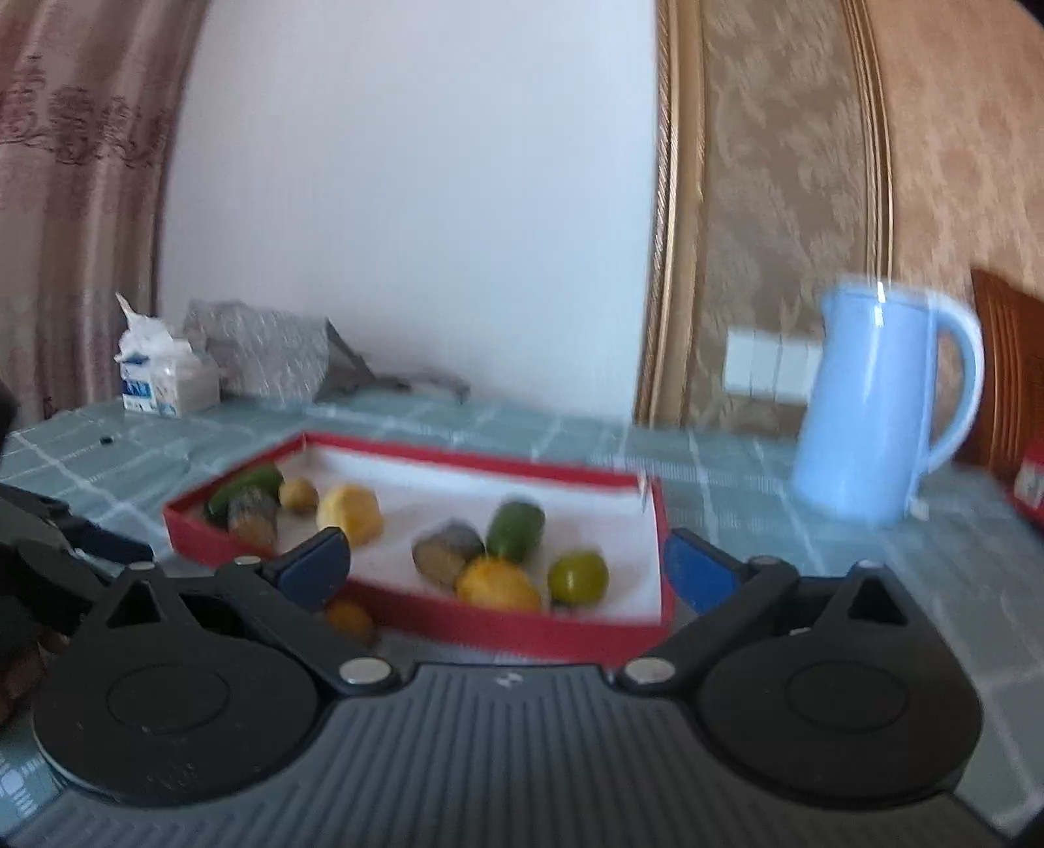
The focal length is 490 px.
Query: I want the one farther from the camera, the yellow-green fruit at (578, 581) or the red tray. Answer in a sentence.
Result: Seen from the camera, of the yellow-green fruit at (578, 581) and the red tray the further one is the red tray.
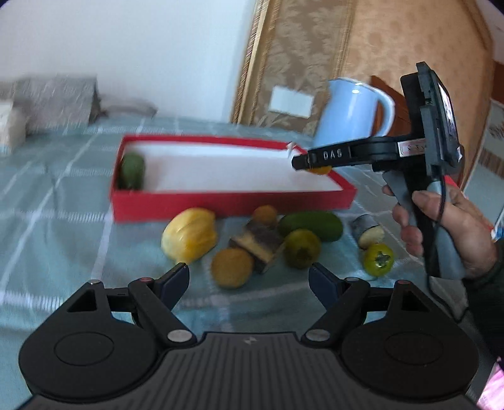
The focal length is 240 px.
Query: I want the one farther from the camera, the yellow fruit at (189, 235) or the dark green fruit at (326, 225). Answer in a sentence.
Result: Seen from the camera, of the yellow fruit at (189, 235) and the dark green fruit at (326, 225) the further one is the dark green fruit.
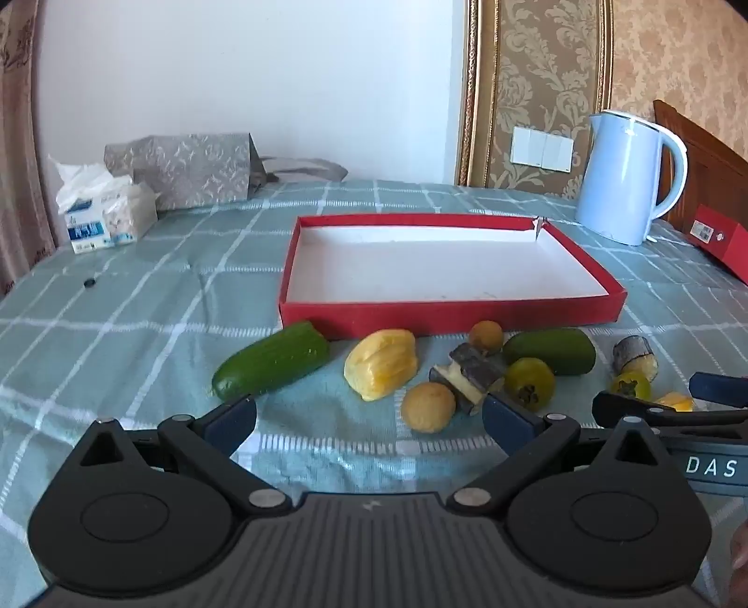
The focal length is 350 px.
Query: I want the one farther from the camera, the round tan fruit at (427, 410) or the long dark green fruit at (292, 353). Answer in a sentence.
Result: Seen from the camera, of the round tan fruit at (427, 410) and the long dark green fruit at (292, 353) the further one is the long dark green fruit.
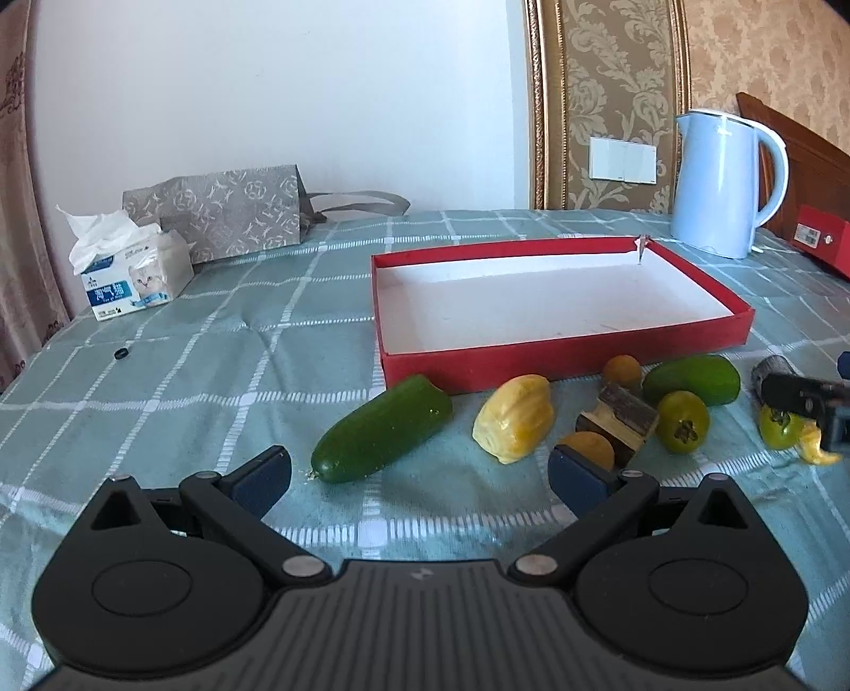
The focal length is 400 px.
Query: I want the one farther from the camera, the red box at (470, 318) or the long dark green fruit at (411, 411). Answer in a sentence.
Result: Seen from the camera, of the red box at (470, 318) and the long dark green fruit at (411, 411) the further one is the red box.
